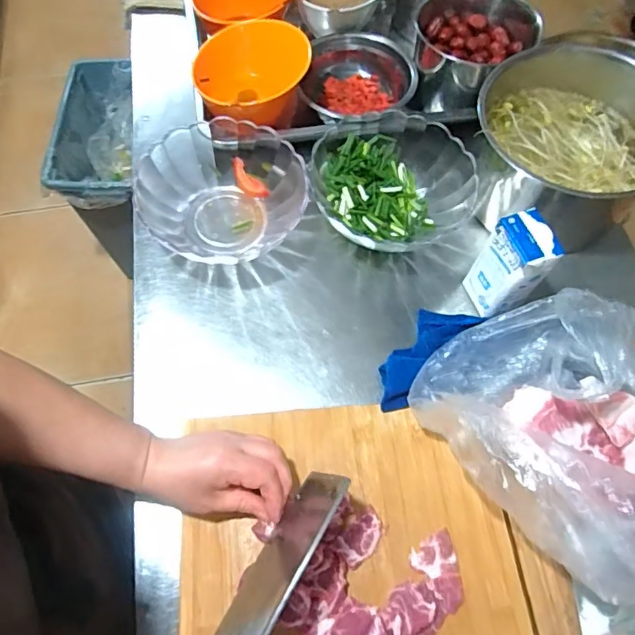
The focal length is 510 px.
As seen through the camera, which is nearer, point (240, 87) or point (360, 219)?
point (360, 219)

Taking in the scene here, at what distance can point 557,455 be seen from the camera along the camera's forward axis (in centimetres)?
41.5

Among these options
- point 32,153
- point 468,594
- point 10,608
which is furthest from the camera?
point 32,153

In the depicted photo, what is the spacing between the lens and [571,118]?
63.8 centimetres

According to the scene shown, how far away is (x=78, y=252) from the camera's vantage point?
155.4 centimetres

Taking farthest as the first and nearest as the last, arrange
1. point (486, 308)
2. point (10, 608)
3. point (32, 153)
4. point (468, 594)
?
point (32, 153) → point (486, 308) → point (468, 594) → point (10, 608)

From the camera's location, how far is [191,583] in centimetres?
44.6

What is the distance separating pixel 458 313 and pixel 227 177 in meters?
0.338

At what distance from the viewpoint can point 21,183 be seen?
1.655 metres

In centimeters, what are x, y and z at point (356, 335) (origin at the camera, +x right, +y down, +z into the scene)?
(4.3, 2.0, 58.2)

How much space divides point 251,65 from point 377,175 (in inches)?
9.33

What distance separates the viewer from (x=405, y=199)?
65.1cm

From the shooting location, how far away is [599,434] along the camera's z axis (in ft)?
1.564

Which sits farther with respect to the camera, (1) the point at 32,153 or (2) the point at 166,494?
(1) the point at 32,153

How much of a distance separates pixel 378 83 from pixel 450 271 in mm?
307

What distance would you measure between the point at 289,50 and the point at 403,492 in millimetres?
562

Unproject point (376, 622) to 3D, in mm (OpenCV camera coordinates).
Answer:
(47, 247, 423)

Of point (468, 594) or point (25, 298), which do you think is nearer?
point (468, 594)

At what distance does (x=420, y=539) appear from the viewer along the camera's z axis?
1.543ft

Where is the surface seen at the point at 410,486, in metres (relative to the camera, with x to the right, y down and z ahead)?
(0.087, 0.159, 0.489)

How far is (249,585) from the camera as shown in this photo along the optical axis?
17.42 inches

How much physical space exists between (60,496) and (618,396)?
0.497 metres

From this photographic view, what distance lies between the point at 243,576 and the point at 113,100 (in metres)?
1.226
